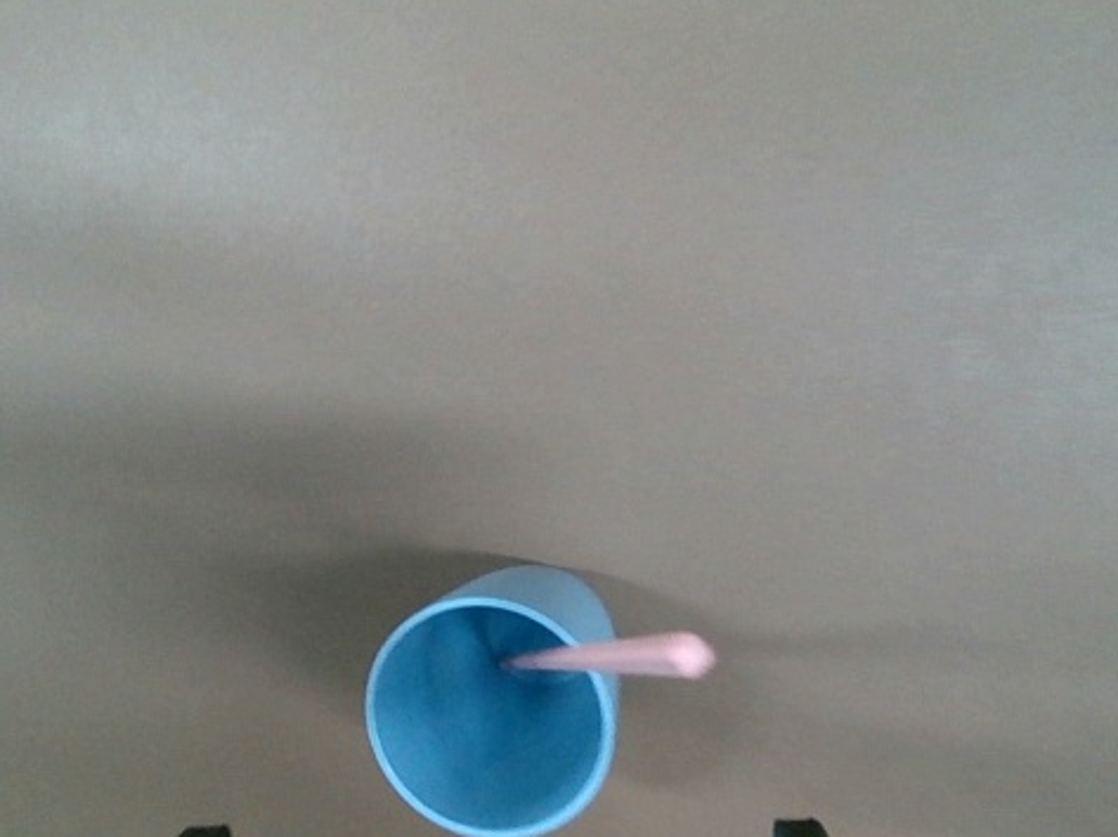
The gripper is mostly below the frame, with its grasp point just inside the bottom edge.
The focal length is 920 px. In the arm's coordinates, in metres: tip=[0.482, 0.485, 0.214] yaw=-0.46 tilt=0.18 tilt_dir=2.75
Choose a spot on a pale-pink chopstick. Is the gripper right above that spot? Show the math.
Pale-pink chopstick: pixel (615, 658)
Spot straight below the gripper: (604, 642)
Offset right in the picture ≈ 0.004 m
Offset up in the picture ≈ -0.005 m
Picture right, in the arm's axes = (cos(yaw), sin(yaw)) = (cos(-0.46), sin(-0.46)) = (0.896, -0.444)
Picture up, in the arm's axes = (-sin(yaw), cos(yaw)) = (0.444, 0.896)
Move = offset right * picture right + offset up * picture up = 0.004 * (0.896, -0.444) + (-0.005) * (0.444, 0.896) = (0.001, -0.006) m
Goal = tip + move = (0.482, 0.485) + (0.001, -0.006) = (0.483, 0.479) m
Distance to move = sqrt(0.001^2 + (-0.006)^2) = 0.006 m
Lined up (within 0.02 m)? 0.006 < 0.02, so yes
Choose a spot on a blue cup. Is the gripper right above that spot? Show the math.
Blue cup: pixel (488, 724)
Spot straight below the gripper: (604, 642)
Offset right in the picture ≈ -0.052 m
Offset up in the picture ≈ -0.050 m
Picture right, in the arm's axes = (cos(yaw), sin(yaw)) = (cos(-0.46), sin(-0.46)) = (0.896, -0.444)
Picture up, in the arm's axes = (-sin(yaw), cos(yaw)) = (0.444, 0.896)
Move = offset right * picture right + offset up * picture up = -0.052 * (0.896, -0.444) + (-0.050) * (0.444, 0.896) = (-0.069, -0.022) m
Goal = tip + move = (0.482, 0.485) + (-0.069, -0.022) = (0.413, 0.463) m
Distance to move = sqrt((-0.069)^2 + (-0.022)^2) = 0.072 m
Lined up (within 0.02 m)? 0.072 >= 0.02, so no
